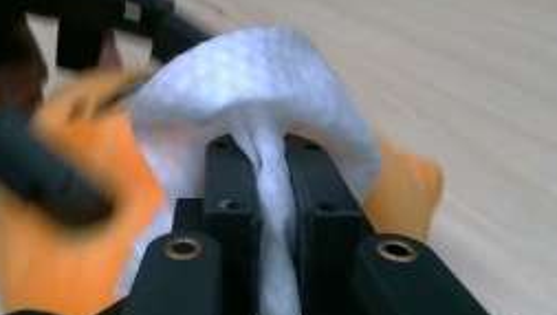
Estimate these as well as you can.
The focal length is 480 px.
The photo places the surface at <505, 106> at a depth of 26.8 centimetres.
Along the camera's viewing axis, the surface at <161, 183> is 10.8 centimetres out.
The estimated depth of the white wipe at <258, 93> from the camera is 9.4 centimetres.
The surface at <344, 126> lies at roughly 10.0 centimetres from the camera.
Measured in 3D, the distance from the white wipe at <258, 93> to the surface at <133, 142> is 4.2 centimetres.
